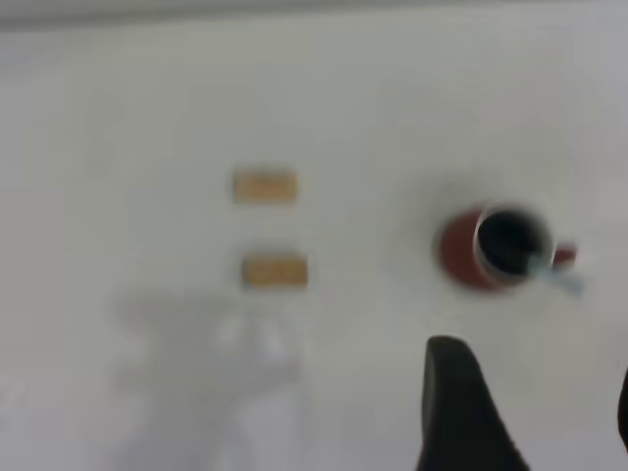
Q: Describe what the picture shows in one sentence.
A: A blurry view from above shows two small brown blocks and a reddish-brown cup with a dark inside on a white surface, with dark gripper fingers at the lower right.
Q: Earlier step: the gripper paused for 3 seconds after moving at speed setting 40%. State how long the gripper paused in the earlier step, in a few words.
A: 3 seconds
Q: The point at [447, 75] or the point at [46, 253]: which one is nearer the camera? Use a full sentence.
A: When the point at [447, 75] and the point at [46, 253] are compared by distance to the camera, the closer is the point at [46, 253].
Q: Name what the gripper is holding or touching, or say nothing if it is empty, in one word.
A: Nothing
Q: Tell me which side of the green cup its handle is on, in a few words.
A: The cup is reddish-brown; handle on right.
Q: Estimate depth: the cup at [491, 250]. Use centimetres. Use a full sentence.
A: The cup at [491, 250] has a depth from the camera of 58.9 centimetres.
